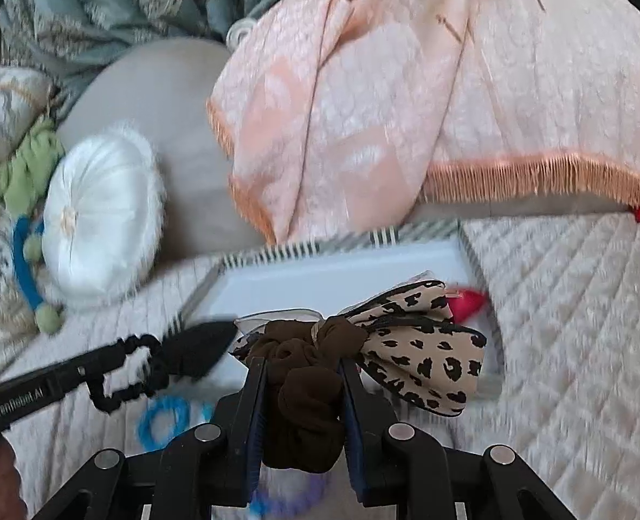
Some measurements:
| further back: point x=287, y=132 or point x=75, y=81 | Point x=75, y=81. |
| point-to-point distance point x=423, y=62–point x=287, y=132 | 223 mm. |
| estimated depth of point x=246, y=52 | 503 mm. |
